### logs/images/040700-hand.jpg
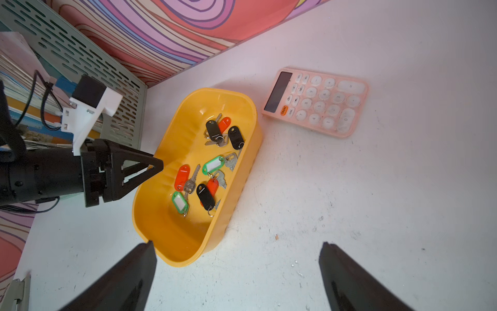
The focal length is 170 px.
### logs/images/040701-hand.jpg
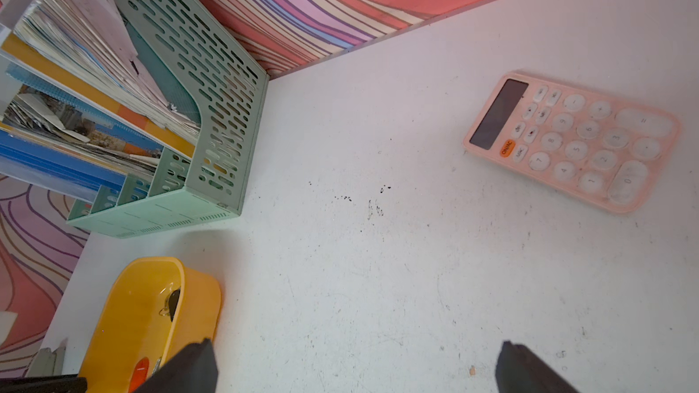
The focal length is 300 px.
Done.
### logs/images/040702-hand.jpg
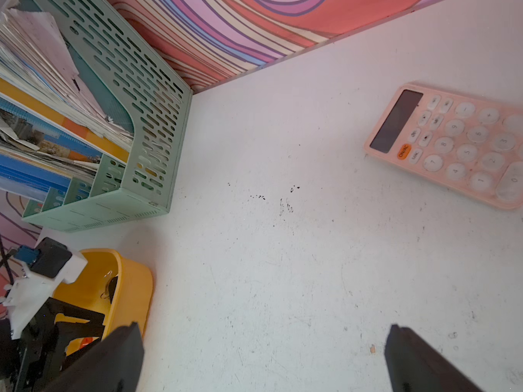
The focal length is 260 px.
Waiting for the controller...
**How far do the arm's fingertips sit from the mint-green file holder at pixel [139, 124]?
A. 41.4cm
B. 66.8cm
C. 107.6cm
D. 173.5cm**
A. 41.4cm

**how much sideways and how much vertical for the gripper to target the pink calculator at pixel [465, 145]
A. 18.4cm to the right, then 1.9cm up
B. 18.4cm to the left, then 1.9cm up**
A. 18.4cm to the right, then 1.9cm up

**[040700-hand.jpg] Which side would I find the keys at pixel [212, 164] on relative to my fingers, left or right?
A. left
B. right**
A. left

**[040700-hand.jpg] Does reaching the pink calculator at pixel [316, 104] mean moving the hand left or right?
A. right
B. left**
A. right

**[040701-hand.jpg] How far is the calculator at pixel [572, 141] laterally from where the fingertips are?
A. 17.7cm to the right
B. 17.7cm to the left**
A. 17.7cm to the right

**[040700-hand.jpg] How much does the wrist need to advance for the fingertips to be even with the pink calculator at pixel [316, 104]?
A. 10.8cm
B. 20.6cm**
B. 20.6cm

